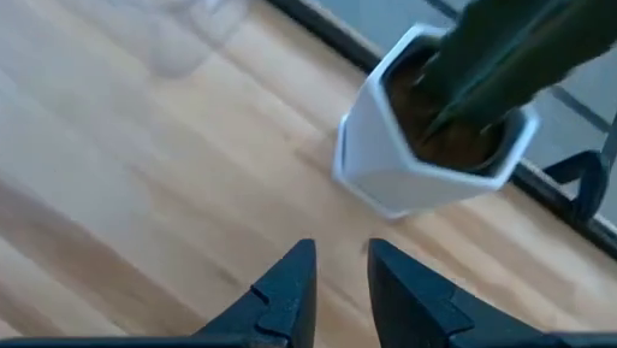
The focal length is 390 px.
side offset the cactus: 105 mm to the right
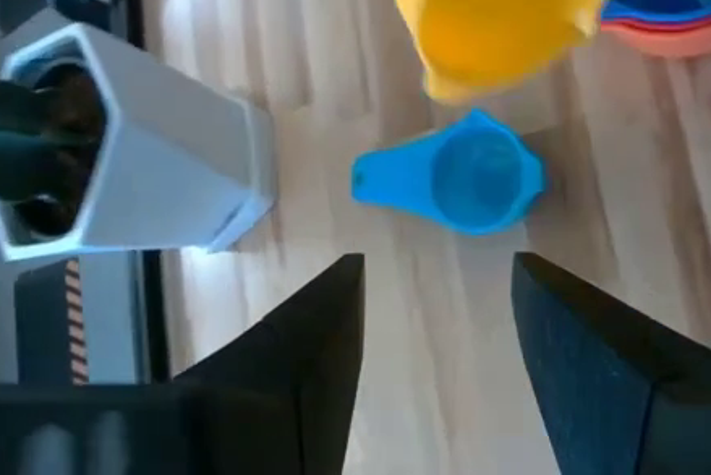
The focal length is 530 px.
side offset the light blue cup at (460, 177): 26 mm to the right
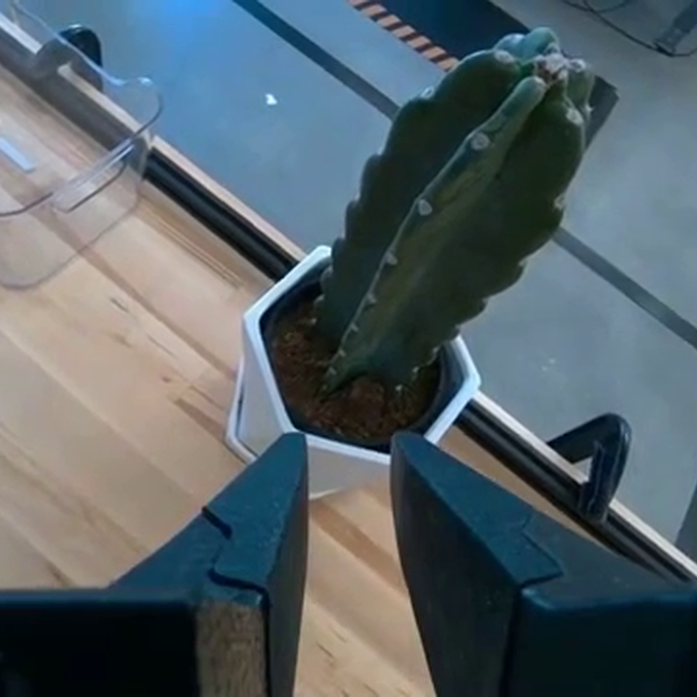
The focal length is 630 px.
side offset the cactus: 43 mm to the right
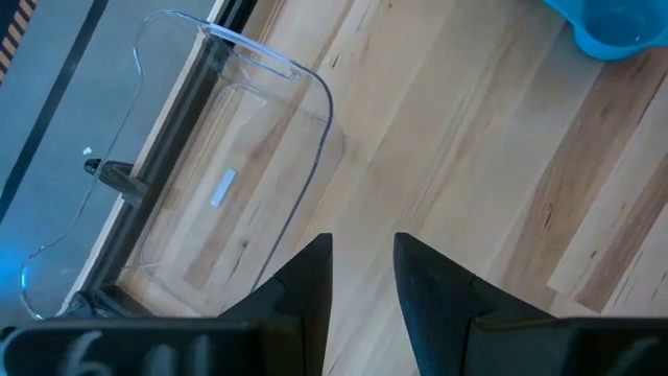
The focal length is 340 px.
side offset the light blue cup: 219 mm to the right
